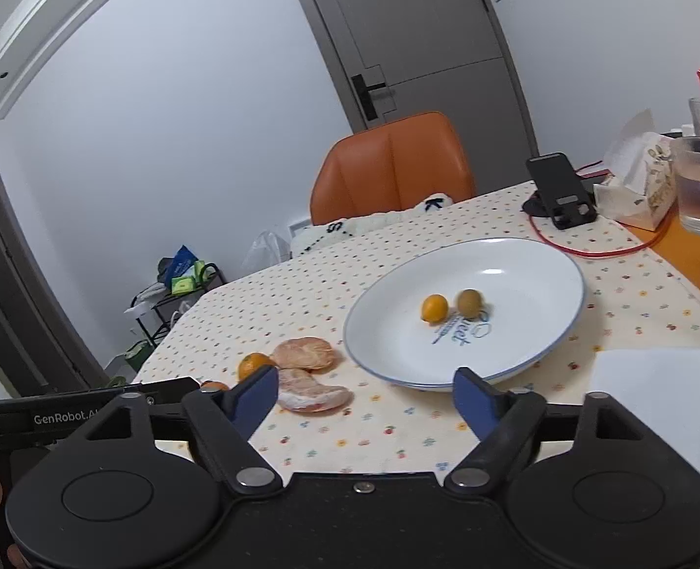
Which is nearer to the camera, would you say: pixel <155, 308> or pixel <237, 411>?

That would be pixel <237, 411>.

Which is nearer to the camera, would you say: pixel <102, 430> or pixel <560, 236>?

That would be pixel <102, 430>.

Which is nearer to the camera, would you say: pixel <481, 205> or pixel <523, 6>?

That would be pixel <481, 205>.

